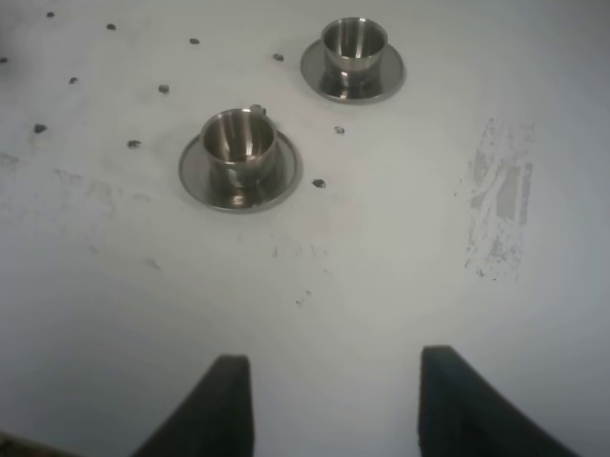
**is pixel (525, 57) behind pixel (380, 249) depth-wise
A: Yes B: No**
A: Yes

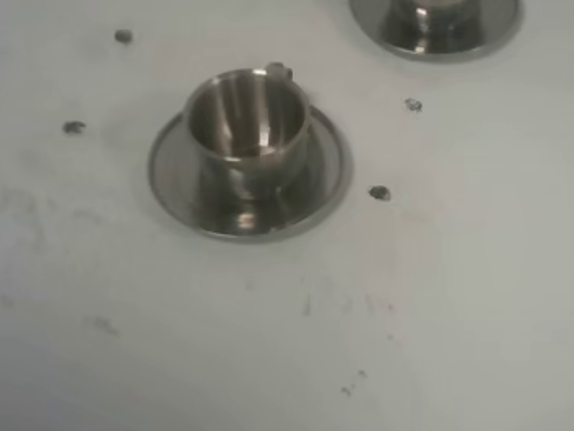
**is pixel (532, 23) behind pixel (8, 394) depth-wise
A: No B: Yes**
B: Yes

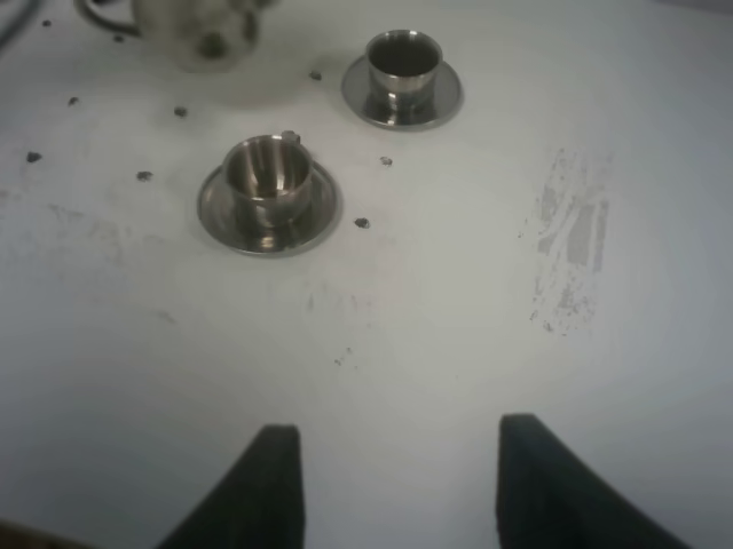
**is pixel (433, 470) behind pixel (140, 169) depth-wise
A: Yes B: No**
B: No

